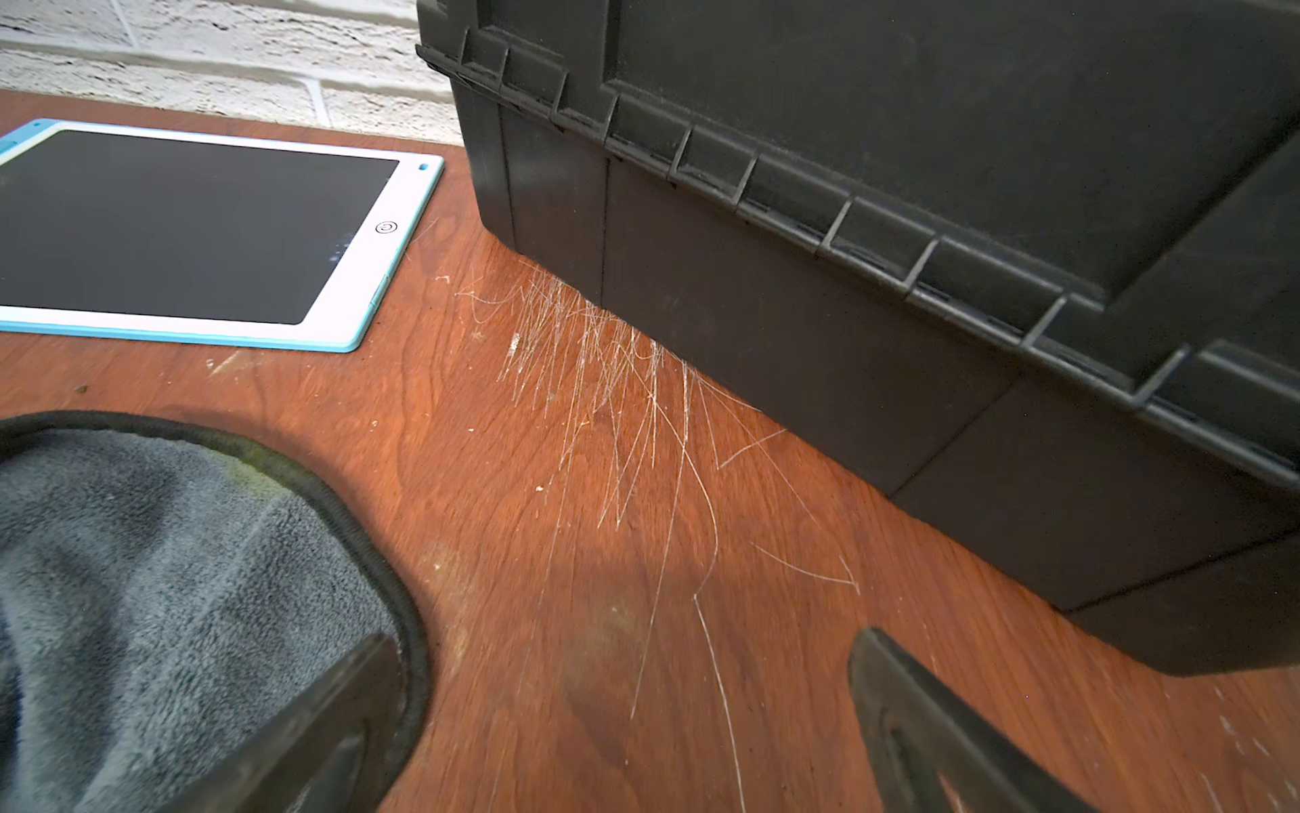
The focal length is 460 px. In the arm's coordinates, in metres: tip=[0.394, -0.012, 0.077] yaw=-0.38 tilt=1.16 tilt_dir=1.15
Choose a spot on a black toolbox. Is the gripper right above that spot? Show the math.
Black toolbox: at (915, 212)
Going straight down, the gripper lands at: (616, 713)
Offset right in the picture ≈ 0.073 m
Offset up in the picture ≈ 0.098 m
Picture right, in the arm's axes = (cos(yaw), sin(yaw)) = (cos(-0.38), sin(-0.38)) = (0.929, -0.371)
Picture up, in the arm's axes = (-sin(yaw), cos(yaw)) = (0.371, 0.929)
Move = offset right × picture right + offset up × picture up = 0.073 × (0.929, -0.371) + 0.098 × (0.371, 0.929) = (0.104, 0.064) m
Target = tip + move = (0.394, -0.012) + (0.104, 0.064) = (0.498, 0.052) m
Length of the move = √(0.104² + 0.064²) = 0.122 m
Lined up (within 0.02 m)? 0.122 ≥ 0.02, so no
